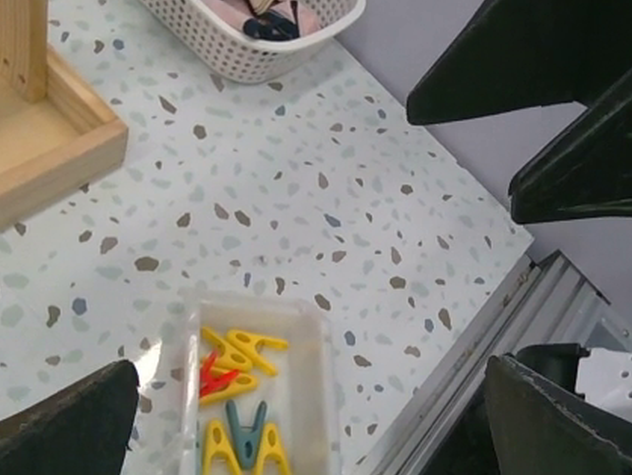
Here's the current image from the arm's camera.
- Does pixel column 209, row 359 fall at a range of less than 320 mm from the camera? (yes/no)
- No
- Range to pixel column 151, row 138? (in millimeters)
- 625 mm
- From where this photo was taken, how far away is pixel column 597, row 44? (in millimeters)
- 237 mm
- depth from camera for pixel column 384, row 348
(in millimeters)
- 602 mm
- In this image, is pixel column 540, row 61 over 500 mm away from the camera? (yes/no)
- No
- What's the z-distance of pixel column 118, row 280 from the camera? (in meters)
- 0.532 m
